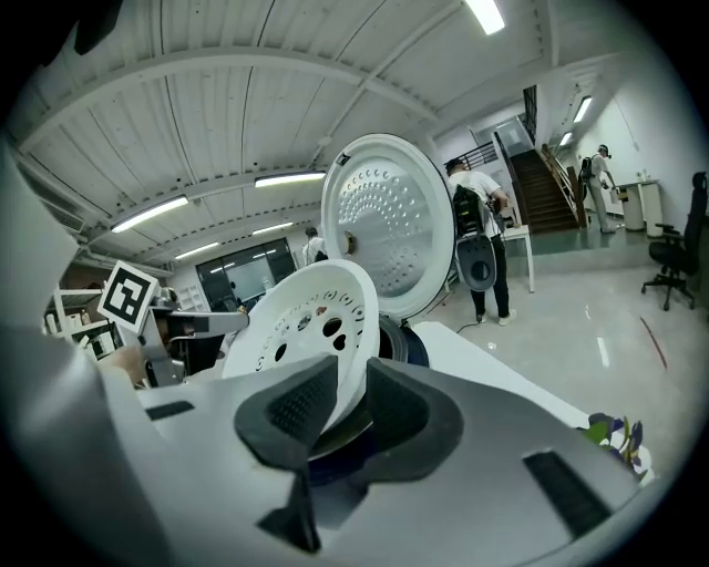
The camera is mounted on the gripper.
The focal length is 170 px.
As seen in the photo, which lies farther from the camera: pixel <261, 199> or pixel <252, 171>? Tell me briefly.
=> Pixel <261, 199> is further.
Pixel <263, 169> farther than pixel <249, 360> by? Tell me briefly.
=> I'd say 6.9 feet.
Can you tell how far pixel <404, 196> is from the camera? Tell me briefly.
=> 0.6 feet or so.
